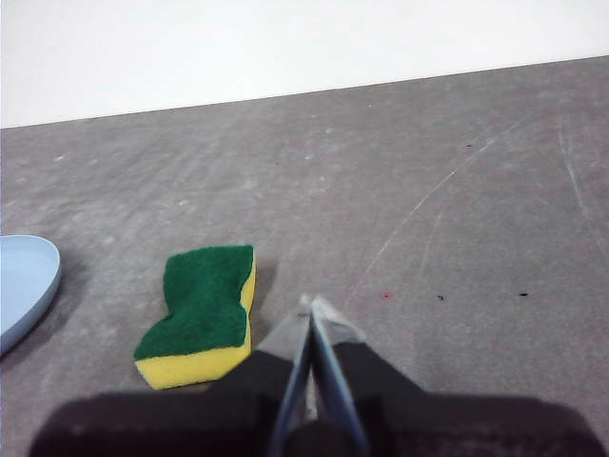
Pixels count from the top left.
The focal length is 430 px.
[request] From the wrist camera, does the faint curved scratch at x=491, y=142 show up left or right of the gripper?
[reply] Right.
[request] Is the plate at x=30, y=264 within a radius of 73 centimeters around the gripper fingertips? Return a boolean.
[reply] True
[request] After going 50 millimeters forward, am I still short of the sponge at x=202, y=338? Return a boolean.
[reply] True
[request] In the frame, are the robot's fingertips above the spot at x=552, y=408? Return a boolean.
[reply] True.
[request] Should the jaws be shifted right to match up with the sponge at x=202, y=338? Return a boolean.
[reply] False
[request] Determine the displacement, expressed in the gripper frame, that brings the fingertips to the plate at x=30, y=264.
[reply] Left 25.6 centimeters / down 10.1 centimeters / forward 24.0 centimeters.
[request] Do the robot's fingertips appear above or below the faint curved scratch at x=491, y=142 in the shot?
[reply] Below.
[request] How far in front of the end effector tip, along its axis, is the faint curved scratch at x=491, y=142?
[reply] 37.6 centimeters.
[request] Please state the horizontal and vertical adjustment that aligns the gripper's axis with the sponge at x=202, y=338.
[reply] Left 6.5 centimeters / down 8.2 centimeters.
